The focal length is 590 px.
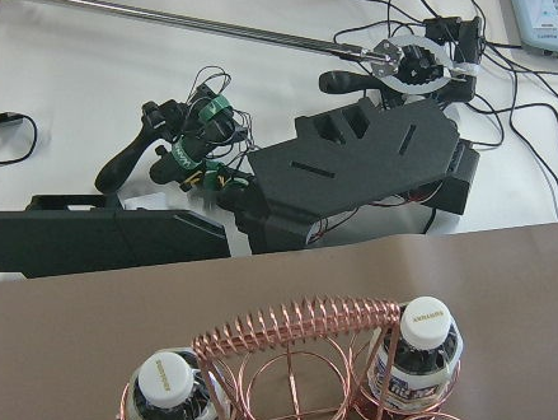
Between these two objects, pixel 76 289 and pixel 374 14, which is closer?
pixel 76 289

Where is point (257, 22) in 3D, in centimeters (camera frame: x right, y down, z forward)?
(-3.6, -31.9, 102.1)

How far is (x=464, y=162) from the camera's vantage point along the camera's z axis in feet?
2.21

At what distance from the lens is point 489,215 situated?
0.78 meters

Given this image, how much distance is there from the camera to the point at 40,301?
2.048 feet

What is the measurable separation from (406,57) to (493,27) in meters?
0.25

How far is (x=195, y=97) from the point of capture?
789mm

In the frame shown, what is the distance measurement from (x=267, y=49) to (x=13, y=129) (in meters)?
0.40

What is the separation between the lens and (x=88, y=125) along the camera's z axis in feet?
2.95

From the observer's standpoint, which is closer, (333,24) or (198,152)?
(198,152)

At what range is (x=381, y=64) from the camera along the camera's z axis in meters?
0.83

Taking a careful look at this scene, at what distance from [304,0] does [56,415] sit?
781 millimetres

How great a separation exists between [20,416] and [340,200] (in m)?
0.37

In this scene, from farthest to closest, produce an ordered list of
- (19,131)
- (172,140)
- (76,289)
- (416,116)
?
(19,131), (172,140), (416,116), (76,289)

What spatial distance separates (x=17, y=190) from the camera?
0.84m

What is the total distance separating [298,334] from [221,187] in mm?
545

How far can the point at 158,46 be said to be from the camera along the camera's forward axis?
0.99 m

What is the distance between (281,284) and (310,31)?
21.31 inches

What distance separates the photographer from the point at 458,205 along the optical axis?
740 millimetres

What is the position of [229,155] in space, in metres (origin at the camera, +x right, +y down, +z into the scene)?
(-0.067, -0.074, 0.823)

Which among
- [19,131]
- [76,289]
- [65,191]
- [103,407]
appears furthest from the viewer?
[19,131]

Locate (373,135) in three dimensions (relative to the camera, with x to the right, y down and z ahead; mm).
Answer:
(112, -89, 699)

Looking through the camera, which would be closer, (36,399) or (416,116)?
(36,399)
